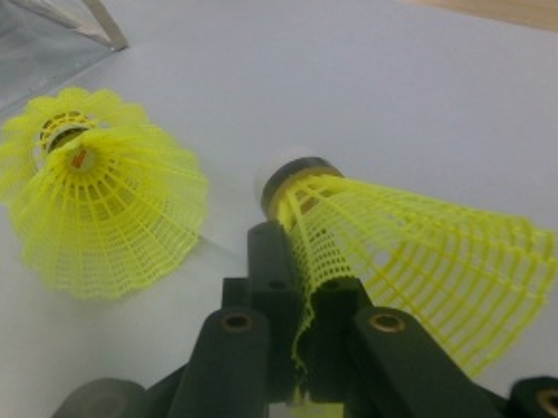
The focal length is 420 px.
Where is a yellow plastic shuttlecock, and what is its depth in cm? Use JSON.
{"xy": [453, 263], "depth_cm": 10.6}
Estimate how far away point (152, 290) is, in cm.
15.9
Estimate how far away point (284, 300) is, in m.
0.075
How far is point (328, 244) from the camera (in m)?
0.086
